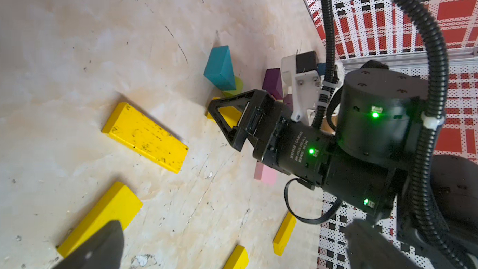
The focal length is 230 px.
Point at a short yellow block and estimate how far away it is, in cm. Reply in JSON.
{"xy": [282, 237], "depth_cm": 48.7}
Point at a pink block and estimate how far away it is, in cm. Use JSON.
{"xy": [264, 175], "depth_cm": 42.0}
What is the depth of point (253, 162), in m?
0.416
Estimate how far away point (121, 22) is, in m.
0.217
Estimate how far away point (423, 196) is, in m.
0.170
